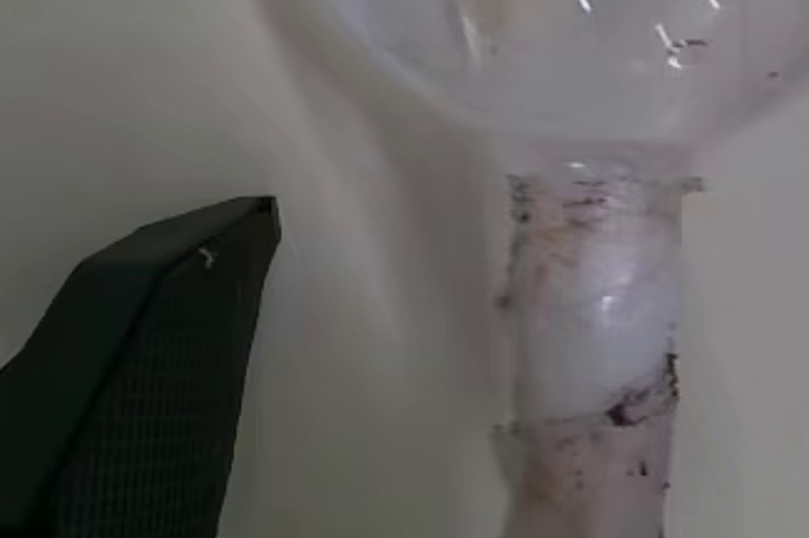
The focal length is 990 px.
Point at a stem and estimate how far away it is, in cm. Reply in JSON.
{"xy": [598, 230], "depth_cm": 8.6}
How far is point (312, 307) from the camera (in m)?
0.11
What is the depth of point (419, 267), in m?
0.12
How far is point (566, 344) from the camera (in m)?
0.09
